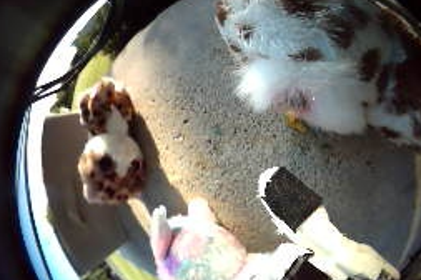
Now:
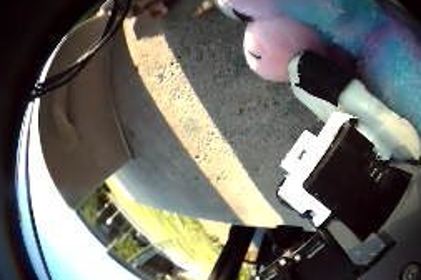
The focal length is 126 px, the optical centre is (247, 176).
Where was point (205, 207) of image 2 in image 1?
out of view
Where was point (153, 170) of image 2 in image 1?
[144, 255]
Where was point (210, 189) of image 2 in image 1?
hidden
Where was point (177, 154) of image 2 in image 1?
hidden
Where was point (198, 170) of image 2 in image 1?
hidden
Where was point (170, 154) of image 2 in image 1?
hidden
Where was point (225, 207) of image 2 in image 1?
out of view
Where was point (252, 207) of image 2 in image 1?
out of view
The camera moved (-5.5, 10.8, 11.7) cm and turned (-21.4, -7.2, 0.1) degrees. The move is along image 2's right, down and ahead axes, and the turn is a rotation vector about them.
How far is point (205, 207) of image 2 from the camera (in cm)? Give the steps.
In image 1: out of view, so can't triangulate
Estimated depth ≈ 21.7 cm
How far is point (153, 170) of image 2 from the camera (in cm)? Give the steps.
In image 1: (144, 255)
Lens distortion: too large to triangulate
Estimated depth ≈ 20.0 cm
